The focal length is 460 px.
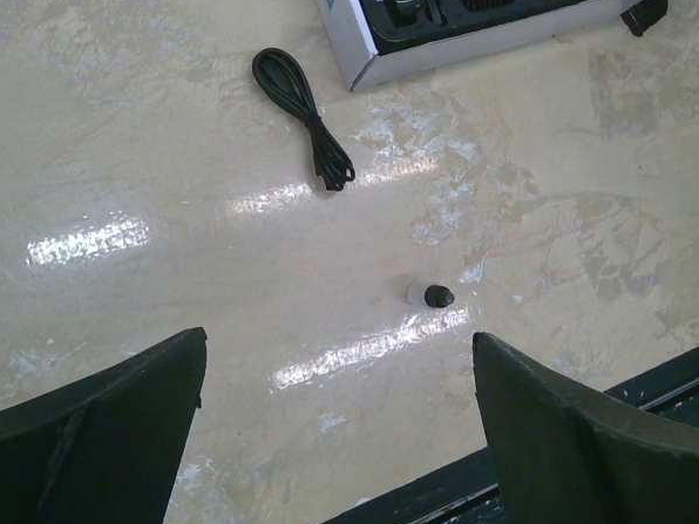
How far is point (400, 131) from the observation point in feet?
1.17

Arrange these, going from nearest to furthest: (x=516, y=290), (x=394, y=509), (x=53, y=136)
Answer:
(x=53, y=136), (x=394, y=509), (x=516, y=290)

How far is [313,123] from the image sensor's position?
0.33 metres

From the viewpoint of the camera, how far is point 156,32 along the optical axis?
31.1 cm

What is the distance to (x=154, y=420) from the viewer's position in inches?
4.37

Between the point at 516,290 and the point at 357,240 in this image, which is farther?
the point at 516,290

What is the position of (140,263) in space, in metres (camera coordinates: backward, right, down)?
(-0.307, -0.139, 0.001)

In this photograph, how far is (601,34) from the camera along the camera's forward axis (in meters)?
0.41

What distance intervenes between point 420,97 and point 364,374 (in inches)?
8.68

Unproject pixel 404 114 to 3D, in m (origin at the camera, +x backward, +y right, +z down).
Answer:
(-0.357, 0.043, -0.116)

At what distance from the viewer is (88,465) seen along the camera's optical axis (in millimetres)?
85

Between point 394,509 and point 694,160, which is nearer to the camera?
point 394,509

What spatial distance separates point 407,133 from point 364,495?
0.28m

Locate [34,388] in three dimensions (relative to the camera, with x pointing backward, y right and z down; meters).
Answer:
(-0.291, -0.198, 0.080)

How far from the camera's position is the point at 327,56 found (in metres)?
0.34

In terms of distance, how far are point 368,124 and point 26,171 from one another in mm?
231

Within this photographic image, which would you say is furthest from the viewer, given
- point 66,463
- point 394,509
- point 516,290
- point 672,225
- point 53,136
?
point 672,225

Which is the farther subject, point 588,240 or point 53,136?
point 588,240

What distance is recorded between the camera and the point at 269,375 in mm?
328

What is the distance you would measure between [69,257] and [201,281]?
82 mm

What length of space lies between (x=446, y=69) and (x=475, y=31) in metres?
0.06

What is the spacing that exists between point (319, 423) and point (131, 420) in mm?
253

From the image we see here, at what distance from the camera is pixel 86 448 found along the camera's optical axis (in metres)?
0.08
